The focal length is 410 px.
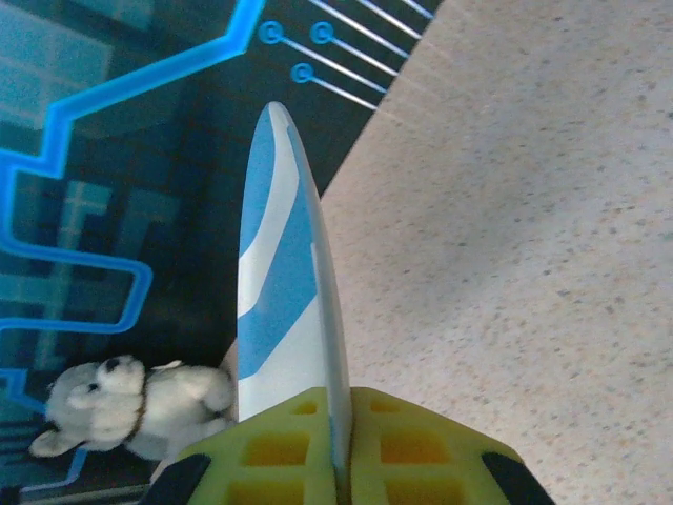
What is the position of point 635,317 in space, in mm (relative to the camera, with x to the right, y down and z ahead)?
(148, 30, 203)

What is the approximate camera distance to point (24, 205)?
0.370m

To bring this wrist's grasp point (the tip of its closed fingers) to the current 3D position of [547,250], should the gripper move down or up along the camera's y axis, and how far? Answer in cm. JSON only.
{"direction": "up", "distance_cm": 3.8}

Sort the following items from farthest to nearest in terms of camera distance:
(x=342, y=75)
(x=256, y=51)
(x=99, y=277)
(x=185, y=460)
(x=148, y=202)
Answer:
(x=99, y=277) → (x=148, y=202) → (x=342, y=75) → (x=256, y=51) → (x=185, y=460)

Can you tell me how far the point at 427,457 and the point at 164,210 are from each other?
40.6 cm

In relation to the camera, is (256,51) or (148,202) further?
(148,202)

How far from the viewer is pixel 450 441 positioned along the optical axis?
0.218ft

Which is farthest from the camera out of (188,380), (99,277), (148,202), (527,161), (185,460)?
(188,380)

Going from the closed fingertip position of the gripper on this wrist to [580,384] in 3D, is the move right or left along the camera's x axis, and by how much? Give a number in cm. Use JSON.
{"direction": "right", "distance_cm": 12.9}

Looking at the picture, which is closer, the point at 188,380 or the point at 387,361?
the point at 387,361

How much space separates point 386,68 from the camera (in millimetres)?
382

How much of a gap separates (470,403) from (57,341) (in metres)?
0.491

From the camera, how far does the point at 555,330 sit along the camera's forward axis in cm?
23.4

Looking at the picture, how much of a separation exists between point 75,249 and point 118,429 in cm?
22.4

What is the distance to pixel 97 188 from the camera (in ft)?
1.245

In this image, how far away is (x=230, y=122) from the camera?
0.374 metres

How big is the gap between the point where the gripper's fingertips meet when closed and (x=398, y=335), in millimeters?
248

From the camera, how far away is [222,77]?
34.5cm

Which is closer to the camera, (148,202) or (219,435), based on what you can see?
(219,435)

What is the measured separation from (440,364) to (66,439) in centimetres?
43.7

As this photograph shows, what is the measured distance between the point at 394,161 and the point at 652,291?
227 mm

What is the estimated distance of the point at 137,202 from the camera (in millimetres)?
403

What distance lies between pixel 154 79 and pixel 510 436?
365 mm

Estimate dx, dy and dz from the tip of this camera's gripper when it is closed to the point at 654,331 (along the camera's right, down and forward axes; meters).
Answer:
(0.151, 0.001, 0.103)

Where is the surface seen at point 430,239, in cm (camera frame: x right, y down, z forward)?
(7.3, -1.4, 32.3)

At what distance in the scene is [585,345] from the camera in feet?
0.720

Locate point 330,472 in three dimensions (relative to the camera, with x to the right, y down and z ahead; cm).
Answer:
(-0.1, 3.1, 5.8)
